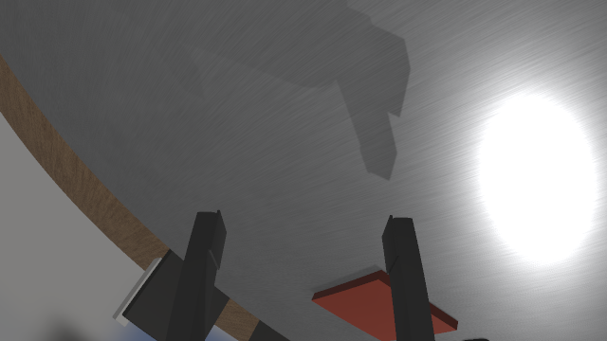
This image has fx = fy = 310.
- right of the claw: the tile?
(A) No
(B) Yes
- (B)
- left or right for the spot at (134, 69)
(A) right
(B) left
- (B)
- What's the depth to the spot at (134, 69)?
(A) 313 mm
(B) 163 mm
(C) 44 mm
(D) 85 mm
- (B)
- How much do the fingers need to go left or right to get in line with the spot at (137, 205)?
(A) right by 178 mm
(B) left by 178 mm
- (B)
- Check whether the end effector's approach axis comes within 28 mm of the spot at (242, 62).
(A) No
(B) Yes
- (A)
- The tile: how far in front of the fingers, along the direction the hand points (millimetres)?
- 7 mm
